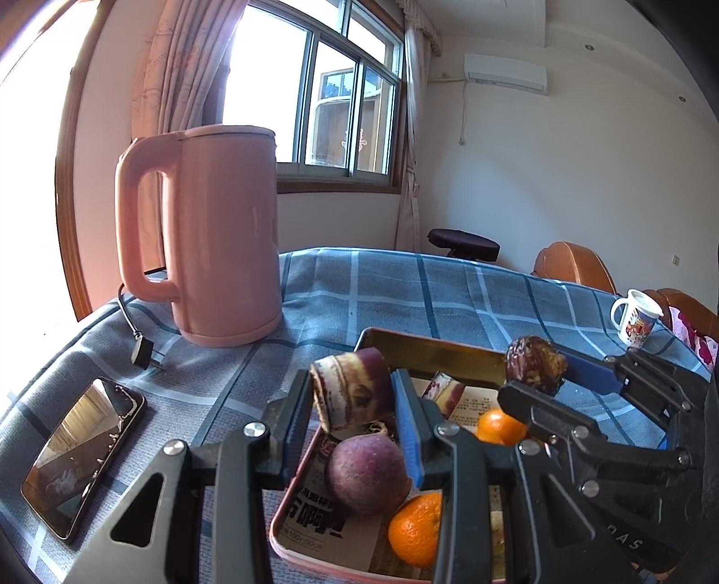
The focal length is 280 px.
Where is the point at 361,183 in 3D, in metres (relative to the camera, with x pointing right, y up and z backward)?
(0.073, 0.858, -1.759)

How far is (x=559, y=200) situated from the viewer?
1.767 m

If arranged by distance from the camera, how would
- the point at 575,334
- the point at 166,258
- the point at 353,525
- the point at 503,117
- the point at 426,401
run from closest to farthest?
the point at 426,401 < the point at 353,525 < the point at 166,258 < the point at 575,334 < the point at 503,117

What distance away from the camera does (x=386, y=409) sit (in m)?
0.107

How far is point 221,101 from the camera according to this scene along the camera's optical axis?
0.737m

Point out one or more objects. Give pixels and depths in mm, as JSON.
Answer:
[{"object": "purple cut cane stub", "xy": [348, 390], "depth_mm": 103}]

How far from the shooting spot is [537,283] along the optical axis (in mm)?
420

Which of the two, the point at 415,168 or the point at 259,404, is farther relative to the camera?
the point at 415,168

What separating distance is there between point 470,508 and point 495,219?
2.624 meters

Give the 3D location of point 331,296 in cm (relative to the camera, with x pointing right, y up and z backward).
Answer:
(-2.7, 1.5, -37.4)

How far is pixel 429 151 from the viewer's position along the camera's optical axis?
2.248 m

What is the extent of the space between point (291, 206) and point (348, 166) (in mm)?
669

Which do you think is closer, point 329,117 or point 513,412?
point 513,412

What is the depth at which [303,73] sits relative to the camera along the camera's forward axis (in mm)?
1054

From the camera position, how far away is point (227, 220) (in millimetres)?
238

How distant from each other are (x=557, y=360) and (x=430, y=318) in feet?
0.807

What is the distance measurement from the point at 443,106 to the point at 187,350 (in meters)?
2.818

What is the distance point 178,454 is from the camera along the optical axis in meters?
0.061
